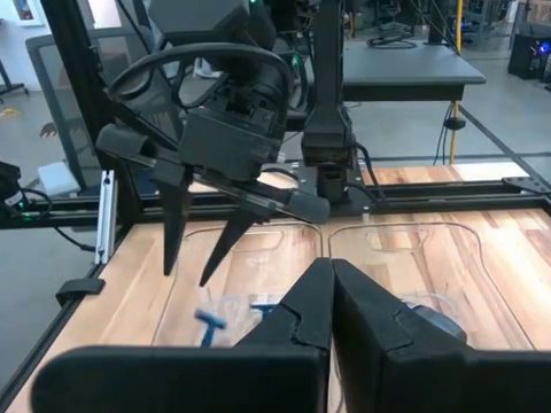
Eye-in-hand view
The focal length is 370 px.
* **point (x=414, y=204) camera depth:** 25in
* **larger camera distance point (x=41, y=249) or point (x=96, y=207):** point (x=41, y=249)
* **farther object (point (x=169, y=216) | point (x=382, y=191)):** point (x=382, y=191)
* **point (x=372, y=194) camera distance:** 26in
